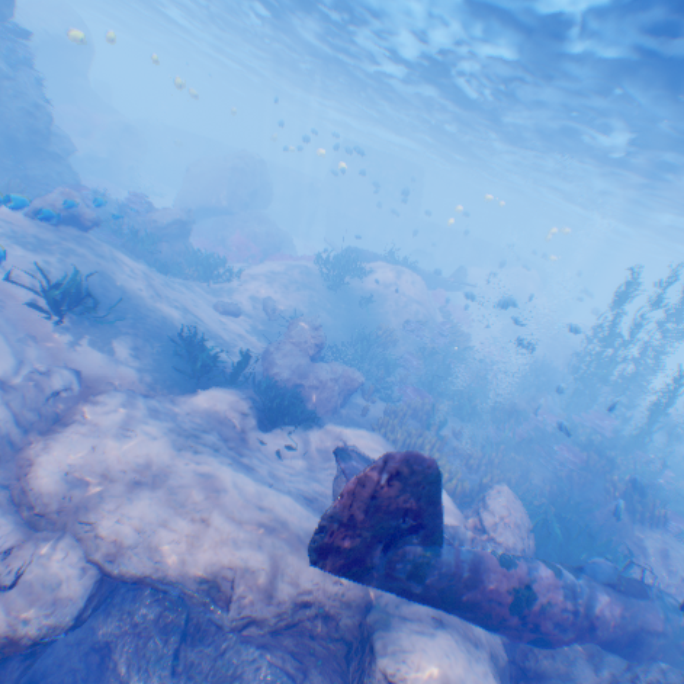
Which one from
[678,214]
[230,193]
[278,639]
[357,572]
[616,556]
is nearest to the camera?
[357,572]

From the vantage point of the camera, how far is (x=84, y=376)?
9.48m

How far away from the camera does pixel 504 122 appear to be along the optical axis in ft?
85.0

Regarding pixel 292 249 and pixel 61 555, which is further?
pixel 292 249

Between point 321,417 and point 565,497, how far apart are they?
279 inches

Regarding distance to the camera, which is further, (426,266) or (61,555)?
(426,266)

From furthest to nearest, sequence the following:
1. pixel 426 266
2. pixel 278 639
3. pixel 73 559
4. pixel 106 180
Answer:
pixel 426 266 > pixel 106 180 > pixel 278 639 > pixel 73 559

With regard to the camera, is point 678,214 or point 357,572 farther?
point 678,214

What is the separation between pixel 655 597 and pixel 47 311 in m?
13.3

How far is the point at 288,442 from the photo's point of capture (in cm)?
1093

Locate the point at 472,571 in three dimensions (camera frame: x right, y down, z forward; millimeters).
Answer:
(1847, 3251, 6676)

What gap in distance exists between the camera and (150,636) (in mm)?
8050

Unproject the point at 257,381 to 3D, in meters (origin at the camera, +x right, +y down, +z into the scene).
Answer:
(-2.34, 1.08, 12.82)

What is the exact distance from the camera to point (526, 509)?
12395mm

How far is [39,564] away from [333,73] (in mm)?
32255

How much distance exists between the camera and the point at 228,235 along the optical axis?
26.8 metres

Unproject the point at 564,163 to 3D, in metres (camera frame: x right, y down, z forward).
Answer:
(14.09, -11.36, 29.53)

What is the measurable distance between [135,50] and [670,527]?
79.1 m

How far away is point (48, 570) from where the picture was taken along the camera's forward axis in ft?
21.5

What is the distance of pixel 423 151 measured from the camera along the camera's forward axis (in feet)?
161

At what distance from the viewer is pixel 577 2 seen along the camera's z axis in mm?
12103

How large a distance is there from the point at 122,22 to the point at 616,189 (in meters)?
47.7

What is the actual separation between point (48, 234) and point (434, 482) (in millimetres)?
12094
